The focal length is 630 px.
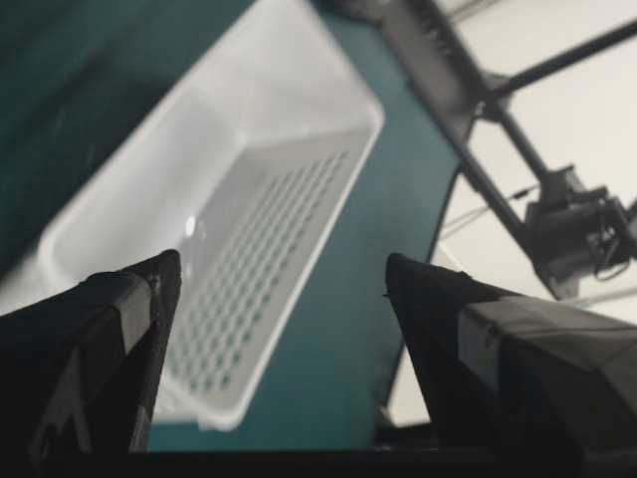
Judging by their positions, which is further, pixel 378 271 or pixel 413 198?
pixel 413 198

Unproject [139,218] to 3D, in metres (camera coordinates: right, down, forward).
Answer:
(-0.128, -0.015, 0.488)

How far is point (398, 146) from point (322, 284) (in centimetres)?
23.0

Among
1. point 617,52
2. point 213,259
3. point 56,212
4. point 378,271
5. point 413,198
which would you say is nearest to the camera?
point 56,212

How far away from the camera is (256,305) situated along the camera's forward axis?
17.00 inches

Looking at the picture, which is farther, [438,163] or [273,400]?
[438,163]

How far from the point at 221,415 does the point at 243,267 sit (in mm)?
149

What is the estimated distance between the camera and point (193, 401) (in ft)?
1.172

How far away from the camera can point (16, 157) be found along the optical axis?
419 mm

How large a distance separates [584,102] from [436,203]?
0.853 m

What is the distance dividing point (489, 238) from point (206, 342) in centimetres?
174.5

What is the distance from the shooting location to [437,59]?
2.886 feet

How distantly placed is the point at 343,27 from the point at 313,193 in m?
0.309

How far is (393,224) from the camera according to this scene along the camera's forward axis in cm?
72.1

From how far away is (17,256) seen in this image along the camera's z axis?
0.404 metres

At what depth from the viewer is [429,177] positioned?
79.5cm

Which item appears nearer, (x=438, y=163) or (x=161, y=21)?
(x=161, y=21)

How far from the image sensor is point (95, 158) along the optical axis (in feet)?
1.516

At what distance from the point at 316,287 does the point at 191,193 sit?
155mm

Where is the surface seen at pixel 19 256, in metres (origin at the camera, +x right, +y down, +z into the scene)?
(-0.183, 0.012, 0.405)

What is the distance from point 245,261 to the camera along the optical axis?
49.1 cm

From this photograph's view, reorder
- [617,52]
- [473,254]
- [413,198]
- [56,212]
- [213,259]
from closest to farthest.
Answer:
[56,212]
[213,259]
[413,198]
[617,52]
[473,254]

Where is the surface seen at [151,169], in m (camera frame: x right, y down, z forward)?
(-0.122, -0.054, 0.503)
